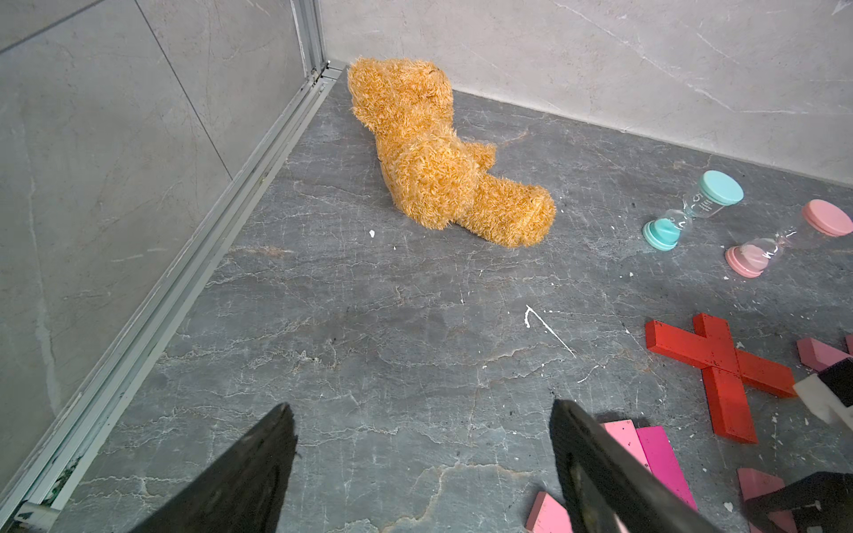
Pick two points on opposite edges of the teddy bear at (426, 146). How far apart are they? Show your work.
Real size ≈ 23.9 cm
Edges: (353, 63), (514, 247)
Size in the image = √((514 - 353)² + (247 - 63)²) = 244 px
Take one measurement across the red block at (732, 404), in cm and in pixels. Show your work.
Real size ≈ 3.6 cm
Edges: (710, 411), (747, 401)
Size in the image = √((747 - 710)² + (411 - 401)²) = 38 px
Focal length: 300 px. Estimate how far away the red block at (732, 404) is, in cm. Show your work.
Depth = focal length × real size / size in the image = 300 × 3.6 / 38 = 28.4 cm
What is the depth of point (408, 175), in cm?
22.4
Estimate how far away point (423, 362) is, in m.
0.29
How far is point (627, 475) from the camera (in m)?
0.06
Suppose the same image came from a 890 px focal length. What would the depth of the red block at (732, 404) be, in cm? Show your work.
Depth = focal length × real size / size in the image = 890 × 3.6 / 38 = 84.3 cm
